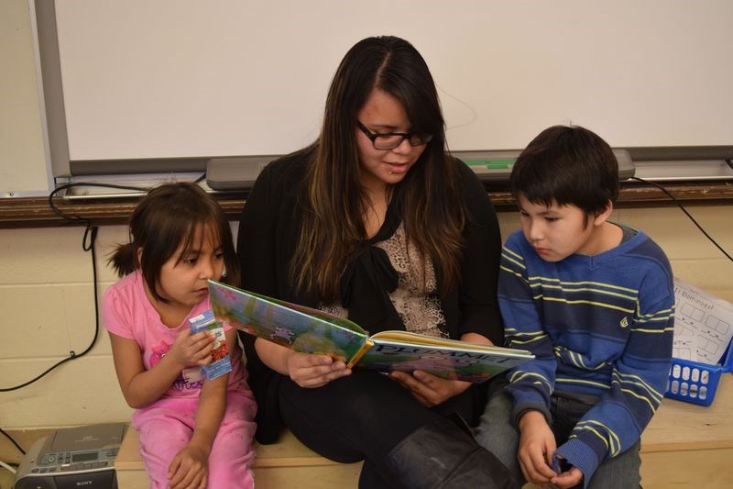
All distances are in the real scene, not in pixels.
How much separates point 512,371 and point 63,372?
4.06 feet

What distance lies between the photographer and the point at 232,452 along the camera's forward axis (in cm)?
128

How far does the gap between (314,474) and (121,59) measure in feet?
3.44

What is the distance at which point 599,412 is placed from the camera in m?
1.22

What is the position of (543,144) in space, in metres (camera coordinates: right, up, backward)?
(0.33, 0.19, -1.22)

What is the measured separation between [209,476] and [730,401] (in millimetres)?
1243

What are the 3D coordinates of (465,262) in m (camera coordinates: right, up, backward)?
(0.21, -0.04, -1.41)

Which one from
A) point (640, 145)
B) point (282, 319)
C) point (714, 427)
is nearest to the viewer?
point (282, 319)

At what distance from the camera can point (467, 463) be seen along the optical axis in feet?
3.55

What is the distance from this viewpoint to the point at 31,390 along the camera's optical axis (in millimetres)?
1821

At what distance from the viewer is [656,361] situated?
1257 mm

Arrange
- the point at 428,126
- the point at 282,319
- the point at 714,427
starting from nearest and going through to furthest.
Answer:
the point at 282,319 → the point at 428,126 → the point at 714,427

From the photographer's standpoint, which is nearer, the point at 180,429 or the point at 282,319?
the point at 282,319

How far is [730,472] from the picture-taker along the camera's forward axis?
4.91 feet

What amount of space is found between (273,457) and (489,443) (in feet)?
1.49

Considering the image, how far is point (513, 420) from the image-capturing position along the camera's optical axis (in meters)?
1.28

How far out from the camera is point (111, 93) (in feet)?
5.12

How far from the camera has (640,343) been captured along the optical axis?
126 centimetres

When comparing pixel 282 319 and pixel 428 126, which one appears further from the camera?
pixel 428 126

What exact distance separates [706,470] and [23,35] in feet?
6.13

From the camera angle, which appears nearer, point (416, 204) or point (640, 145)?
point (416, 204)

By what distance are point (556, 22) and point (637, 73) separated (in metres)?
0.26

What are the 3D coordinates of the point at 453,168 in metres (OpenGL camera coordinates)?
(0.18, 0.16, -1.37)
